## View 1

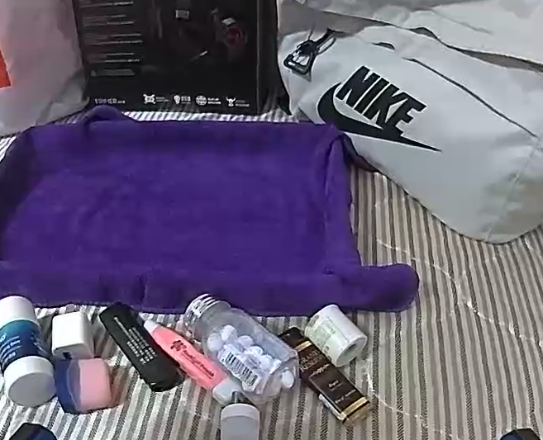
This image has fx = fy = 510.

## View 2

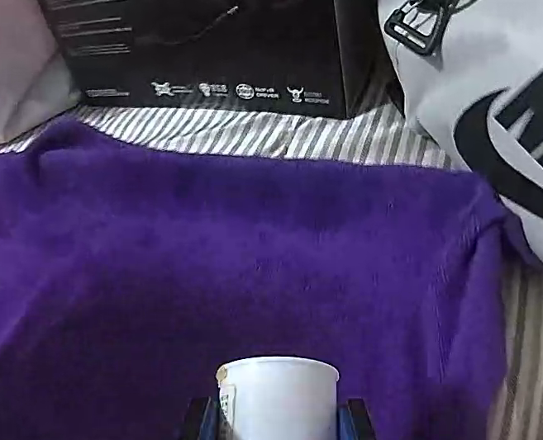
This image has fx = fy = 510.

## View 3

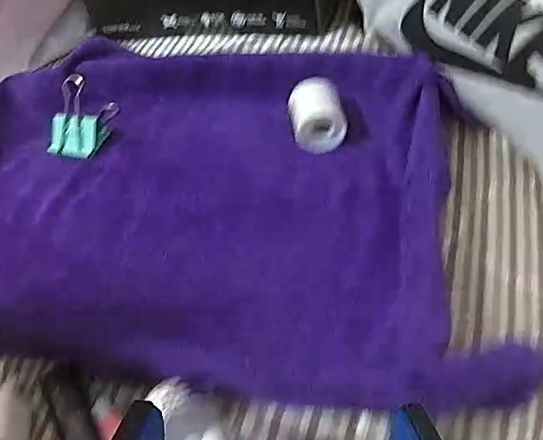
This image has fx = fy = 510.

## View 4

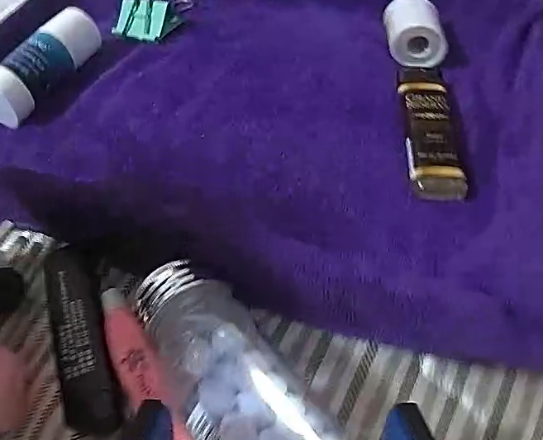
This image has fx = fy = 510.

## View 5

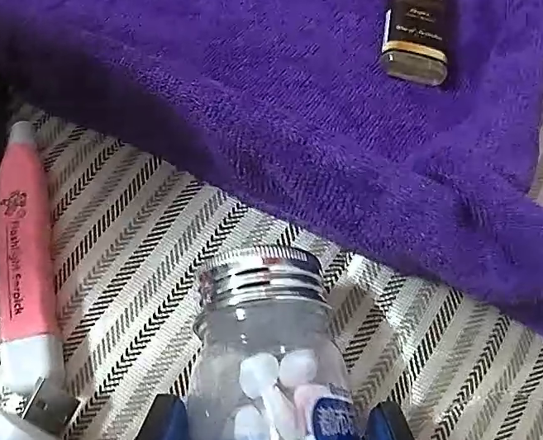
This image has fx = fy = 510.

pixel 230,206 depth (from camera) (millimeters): 147
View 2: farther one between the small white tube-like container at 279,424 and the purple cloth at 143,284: purple cloth
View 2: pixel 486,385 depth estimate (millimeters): 151
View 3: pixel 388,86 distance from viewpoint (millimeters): 295
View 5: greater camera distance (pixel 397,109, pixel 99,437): pixel 397,109
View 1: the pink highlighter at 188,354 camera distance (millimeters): 323
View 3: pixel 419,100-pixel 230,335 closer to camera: pixel 230,335
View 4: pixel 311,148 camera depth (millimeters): 223
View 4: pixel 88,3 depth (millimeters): 338
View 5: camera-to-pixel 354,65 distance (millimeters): 168
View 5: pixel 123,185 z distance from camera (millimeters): 151
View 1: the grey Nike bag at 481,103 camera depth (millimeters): 372
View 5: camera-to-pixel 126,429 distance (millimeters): 118
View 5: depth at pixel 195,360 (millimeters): 127
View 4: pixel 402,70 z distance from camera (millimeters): 237
